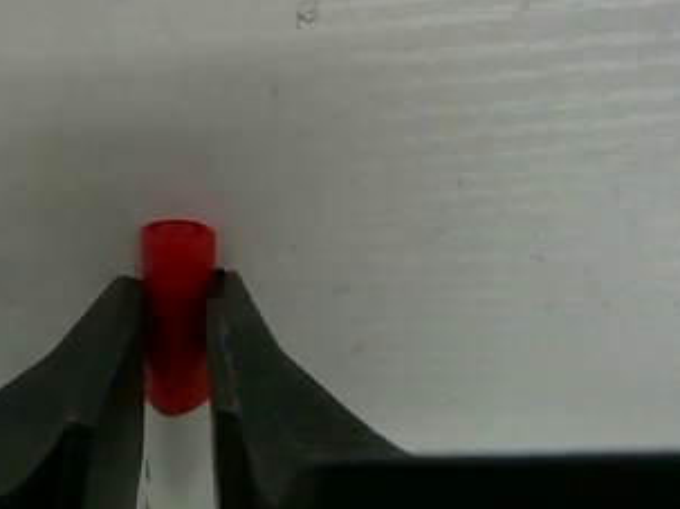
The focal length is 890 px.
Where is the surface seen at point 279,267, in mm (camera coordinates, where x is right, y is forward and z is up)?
(-10, 147, -2)

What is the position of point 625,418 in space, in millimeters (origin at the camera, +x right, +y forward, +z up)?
(46, 158, -27)

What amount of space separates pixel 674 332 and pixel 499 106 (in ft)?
0.156

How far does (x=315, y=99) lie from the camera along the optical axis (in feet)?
0.448

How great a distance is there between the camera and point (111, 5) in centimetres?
13.0

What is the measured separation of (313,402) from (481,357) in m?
0.065

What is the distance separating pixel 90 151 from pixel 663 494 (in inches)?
4.66

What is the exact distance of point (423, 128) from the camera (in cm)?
13.9

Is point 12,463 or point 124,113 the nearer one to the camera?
point 12,463

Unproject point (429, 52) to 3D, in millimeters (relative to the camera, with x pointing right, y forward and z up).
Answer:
(13, 135, 30)

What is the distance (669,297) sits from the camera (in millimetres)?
150

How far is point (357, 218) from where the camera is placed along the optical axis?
14.4 cm

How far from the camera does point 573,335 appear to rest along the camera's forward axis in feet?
0.498

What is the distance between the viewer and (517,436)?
0.520 feet

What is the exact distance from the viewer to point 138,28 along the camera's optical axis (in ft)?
0.432

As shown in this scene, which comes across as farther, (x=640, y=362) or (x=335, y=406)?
(x=640, y=362)

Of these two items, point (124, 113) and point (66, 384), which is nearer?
point (66, 384)

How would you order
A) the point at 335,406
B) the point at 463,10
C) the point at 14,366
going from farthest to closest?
the point at 14,366 → the point at 463,10 → the point at 335,406

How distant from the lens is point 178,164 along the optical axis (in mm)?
140

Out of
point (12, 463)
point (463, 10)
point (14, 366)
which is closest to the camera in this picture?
point (12, 463)

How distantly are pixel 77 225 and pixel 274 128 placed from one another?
0.037 metres

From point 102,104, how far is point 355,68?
0.040 meters

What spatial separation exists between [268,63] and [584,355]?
0.231 feet
